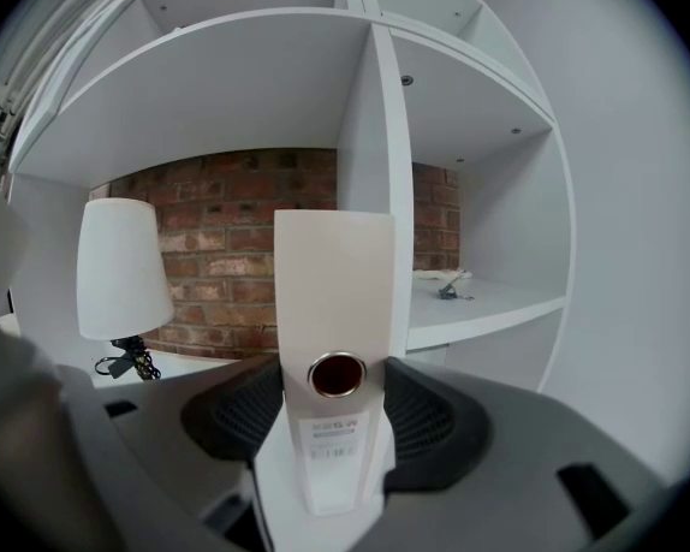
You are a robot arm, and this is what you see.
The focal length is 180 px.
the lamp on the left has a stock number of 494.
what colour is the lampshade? white
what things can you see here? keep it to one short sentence a lamp with a white shade, a white box file with a round finger hole, white shelves, a brick wall and a gripper.
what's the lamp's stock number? the lamp's stock number is 494.
Is pixel (373,395) nearer the camera than the divider at (362,118) is? Yes.
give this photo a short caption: gripper reaching for a shelf file
